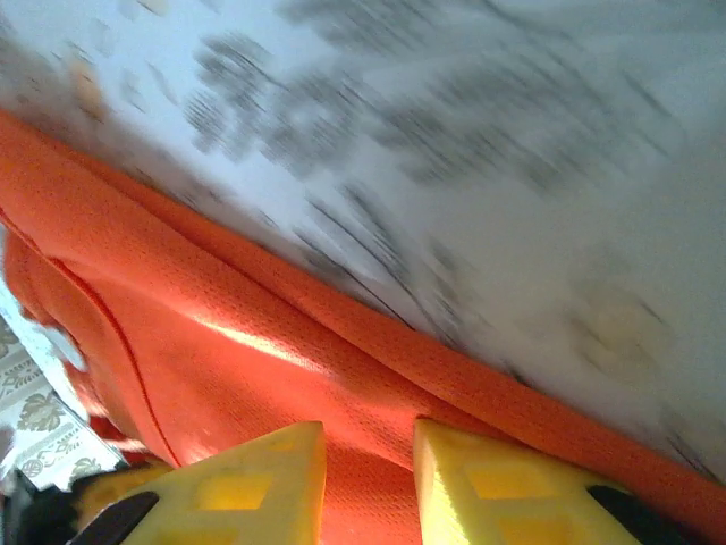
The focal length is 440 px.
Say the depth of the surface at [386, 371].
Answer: About 88 mm from the camera.
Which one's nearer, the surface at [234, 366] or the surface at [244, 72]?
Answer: The surface at [244, 72] is the nearer one.
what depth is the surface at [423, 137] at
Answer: The depth is 62 mm.
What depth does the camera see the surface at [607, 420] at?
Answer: The depth is 66 mm.
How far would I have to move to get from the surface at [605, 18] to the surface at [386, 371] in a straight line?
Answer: Looks like 66 mm.
